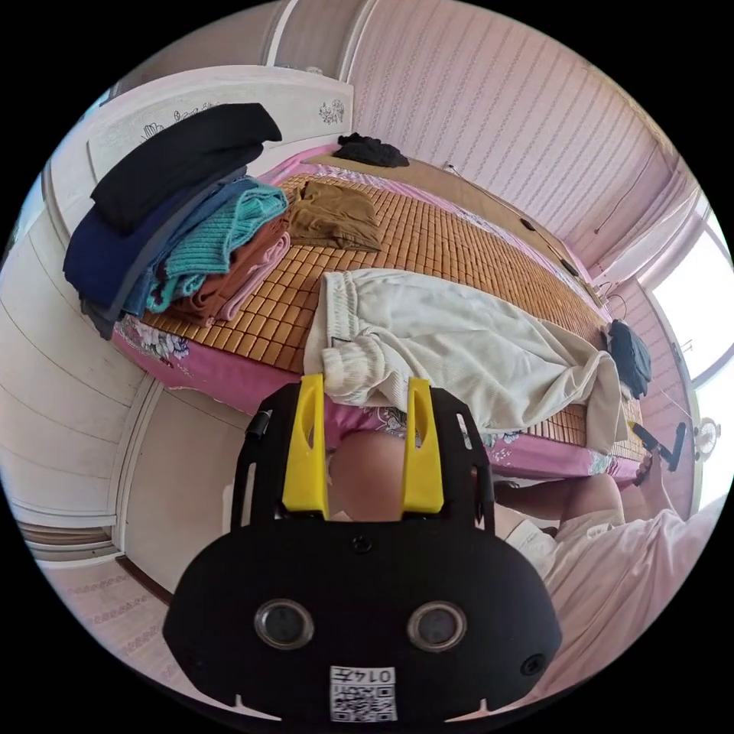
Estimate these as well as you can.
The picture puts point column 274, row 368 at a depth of 29.0 cm.
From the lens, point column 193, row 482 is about 54.5 cm away.
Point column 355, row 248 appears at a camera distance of 42.3 cm.
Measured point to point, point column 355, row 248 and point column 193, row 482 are 88.3 cm apart.
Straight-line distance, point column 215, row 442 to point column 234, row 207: 72.2 cm.
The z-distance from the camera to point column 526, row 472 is 34.3 cm.
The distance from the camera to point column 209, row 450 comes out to 60.2 cm.
